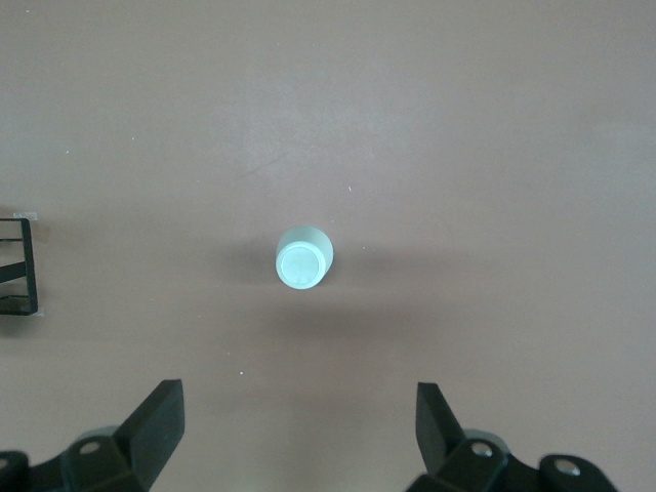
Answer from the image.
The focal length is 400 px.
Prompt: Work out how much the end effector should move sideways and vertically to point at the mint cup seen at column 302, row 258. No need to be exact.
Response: 2cm to the left, then 1cm up

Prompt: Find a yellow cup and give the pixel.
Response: Not in frame

